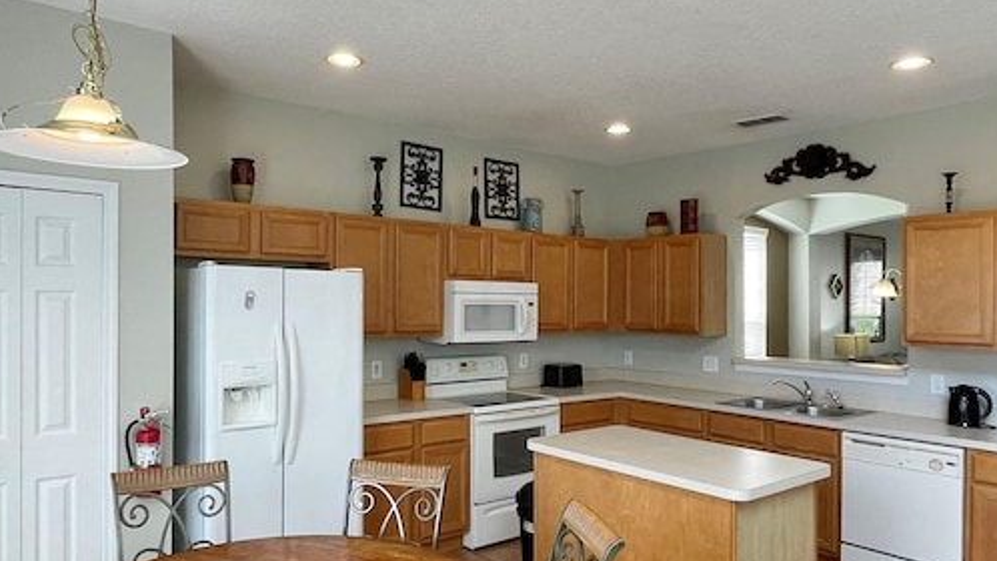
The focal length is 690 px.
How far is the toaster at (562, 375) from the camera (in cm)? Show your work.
Opposite edges: (541, 375), (582, 376)
Physical size ≈ 32.7 cm
Apparent size = √((582 - 541)² + (376 - 375)²) = 41 px
Depth = focal length × physical size / apparent size = 690 × 32.7 / 41 = 550.3 cm
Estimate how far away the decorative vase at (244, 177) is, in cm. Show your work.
Opposite edges: (243, 156), (243, 202)
Physical size ≈ 25.3 cm
Apparent size = 202 - 156 = 46 px
Depth = focal length × physical size / apparent size = 690 × 25.3 / 46 = 379.5 cm
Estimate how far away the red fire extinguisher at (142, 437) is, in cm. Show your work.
Opposite edges: (145, 406), (142, 469)
Physical size ≈ 26.8 cm
Apparent size = √((145 - 142)² + (469 - 406)²) = 63 px
Depth = focal length × physical size / apparent size = 690 × 26.8 / 63 = 293.5 cm
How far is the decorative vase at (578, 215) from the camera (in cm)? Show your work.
Opposite edges: (577, 188), (577, 236)
Physical size ≈ 40.2 cm
Apparent size = 236 - 188 = 48 px
Depth = focal length × physical size / apparent size = 690 × 40.2 / 48 = 577.9 cm
